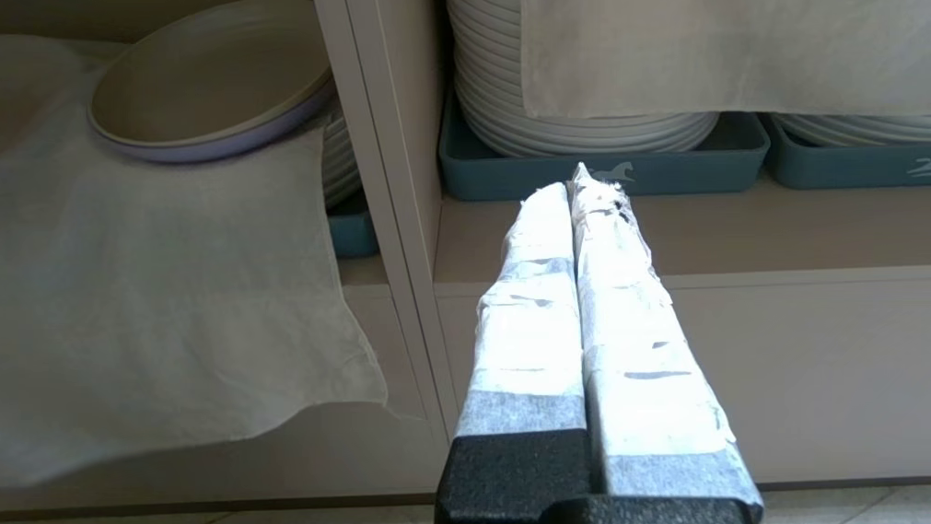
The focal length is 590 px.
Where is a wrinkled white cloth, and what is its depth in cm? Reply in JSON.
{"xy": [145, 328], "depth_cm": 42.8}
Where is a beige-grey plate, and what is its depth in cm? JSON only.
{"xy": [230, 65], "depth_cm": 48.3}
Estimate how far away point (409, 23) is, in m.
0.353
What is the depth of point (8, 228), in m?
0.406
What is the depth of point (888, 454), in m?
0.594
